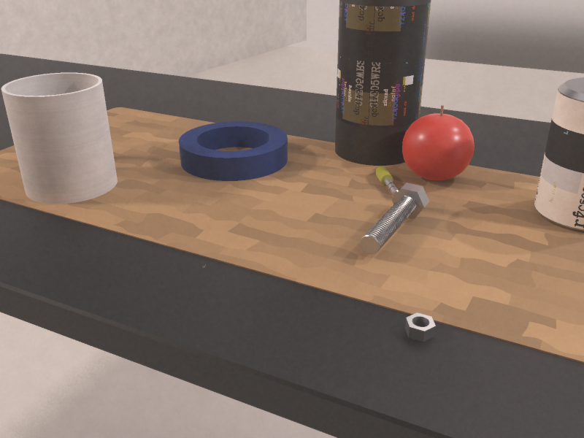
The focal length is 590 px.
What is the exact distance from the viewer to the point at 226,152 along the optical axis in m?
0.571

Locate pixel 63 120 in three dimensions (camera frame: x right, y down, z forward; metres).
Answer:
(-0.193, -0.083, 0.495)

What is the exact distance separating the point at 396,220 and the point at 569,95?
0.161 metres

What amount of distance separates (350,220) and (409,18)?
0.200 m

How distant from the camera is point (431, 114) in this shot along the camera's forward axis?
55.6 centimetres

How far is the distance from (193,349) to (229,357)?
0.024 m

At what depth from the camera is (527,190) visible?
54.9cm

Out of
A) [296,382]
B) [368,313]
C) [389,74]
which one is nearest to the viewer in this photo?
[296,382]

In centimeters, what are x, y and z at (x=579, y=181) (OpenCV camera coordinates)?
(22.3, -2.9, 45.6)

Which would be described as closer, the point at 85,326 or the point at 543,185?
the point at 85,326

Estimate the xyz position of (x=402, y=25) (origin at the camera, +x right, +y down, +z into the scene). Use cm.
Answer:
(10.2, -17.8, 54.2)

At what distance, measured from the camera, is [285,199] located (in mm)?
533

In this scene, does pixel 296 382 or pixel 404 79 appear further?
pixel 404 79

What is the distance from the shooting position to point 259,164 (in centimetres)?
57.1

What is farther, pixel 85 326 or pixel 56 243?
pixel 56 243

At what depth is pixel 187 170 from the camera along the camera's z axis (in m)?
0.587

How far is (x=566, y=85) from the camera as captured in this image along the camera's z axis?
1.502 ft

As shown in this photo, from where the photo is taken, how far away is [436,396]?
0.316m

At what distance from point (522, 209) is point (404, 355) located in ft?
0.763

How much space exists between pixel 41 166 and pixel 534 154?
1.624ft

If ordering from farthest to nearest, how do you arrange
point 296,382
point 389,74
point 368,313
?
1. point 389,74
2. point 368,313
3. point 296,382

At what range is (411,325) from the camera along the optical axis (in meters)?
0.356

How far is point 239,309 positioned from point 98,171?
22.8 cm
